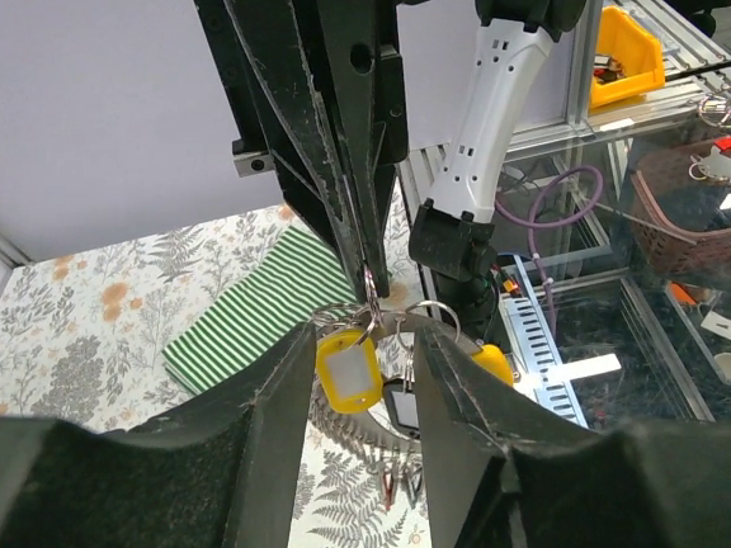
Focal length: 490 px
- If I'm looking through this camera, how far away is the point at (466, 231)? Use millimeters.
- 503 mm
- Which one is closer to the lens, the point at (273, 367) or the point at (504, 305), in this image?
- the point at (273, 367)
- How far apart, point to point, are the point at (499, 529) and the point at (198, 136)? Use millimeters.
- 816 mm
